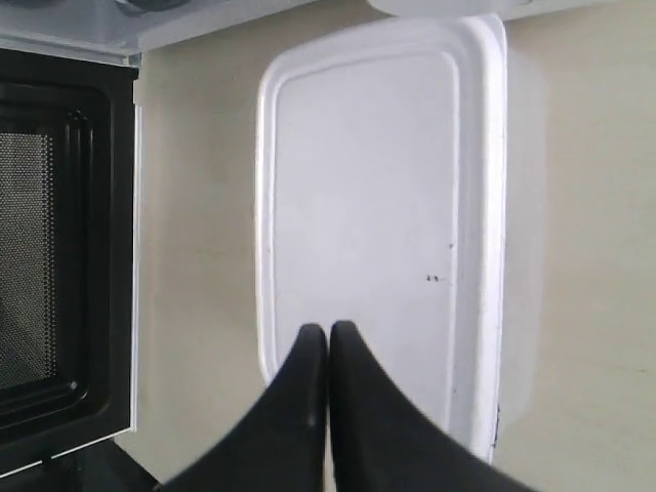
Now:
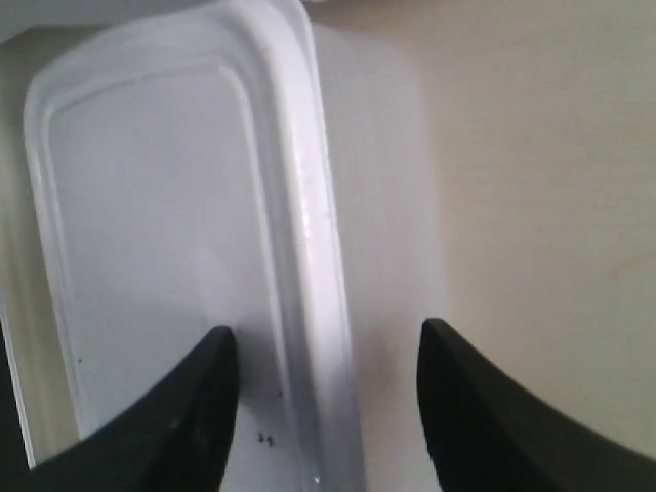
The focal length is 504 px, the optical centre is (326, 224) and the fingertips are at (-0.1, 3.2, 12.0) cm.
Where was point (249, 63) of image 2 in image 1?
[464, 49]
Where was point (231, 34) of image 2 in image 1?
[454, 33]
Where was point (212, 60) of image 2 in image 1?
[436, 48]
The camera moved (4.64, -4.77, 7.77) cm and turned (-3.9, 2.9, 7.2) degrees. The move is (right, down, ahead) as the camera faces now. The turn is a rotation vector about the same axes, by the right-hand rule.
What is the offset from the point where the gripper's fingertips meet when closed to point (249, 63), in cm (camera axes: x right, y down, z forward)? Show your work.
Same point in image 1: (464, 49)
Lens distortion: small
Corrected for the turn = (464, 49) rotated by (3.9, -2.9, -7.2) degrees = (415, -3)
Shift in x = 415 − 249 = 166 px
Pixels from centre = 415 − 326 = 89 px
Depth = (focal length × move right − pixels from centre × move ahead) ÷ shift = (504 × 4.64 − 89 × 7.77) ÷ 166 = (2338.56 − 691.53) ÷ 166 = 1647.03 ÷ 166 = 9.9 cm
Right of the camera = (x − centre x) × depth ÷ focal length = (249 − 326) × 9.9 ÷ 504 = -1.5 cm
Down from the camera = (y − centre y) × depth ÷ focal length = (63 − 224) × 9.9 ÷ 504 = -3.2 cm
Offset = (right, down, depth) − fingertips = (-1.5, -3.2, 9.9) − (-0.1, 3.2, 12.0) = (-1.4, -6.4, -2.1) cm
Between the fingers? no
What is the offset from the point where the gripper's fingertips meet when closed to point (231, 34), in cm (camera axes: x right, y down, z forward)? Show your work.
Same point in image 1: (454, 33)
Lens distortion: small
Corrected for the turn = (454, 33) rotated by (3.9, -2.9, -7.2) degrees = (403, -18)
Shift in x = 403 − 231 = 172 px
Pixels from centre = 403 − 326 = 77 px
Depth = (focal length × move right − pixels from centre × move ahead) ÷ shift = (504 × 4.64 − 77 × 7.77) ÷ 172 = (2338.56 − 598.29) ÷ 172 = 1740.27 ÷ 172 = 10.1 cm
Right of the camera = (x − centre x) × depth ÷ focal length = (231 − 326) × 10.1 ÷ 504 = -1.9 cm
Down from the camera = (y − centre y) × depth ÷ focal length = (34 − 224) × 10.1 ÷ 504 = -3.8 cm
Offset = (right, down, depth) − fingertips = (-1.9, -3.8, 10.1) − (-0.1, 3.2, 12.0) = (-1.8, -7.0, -1.9) cm
Between the fingers? no
